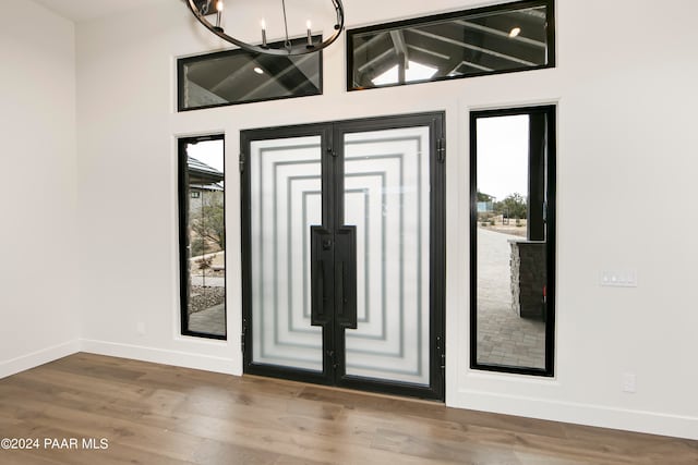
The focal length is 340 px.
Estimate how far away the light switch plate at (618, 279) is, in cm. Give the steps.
Opposite edges: (600, 278), (637, 278)
Physical size ~ 26.8 cm
Apparent size = 637 - 600 = 37 px
Depth = focal length * physical size / apparent size = 340 * 26.8 / 37 = 246.3 cm
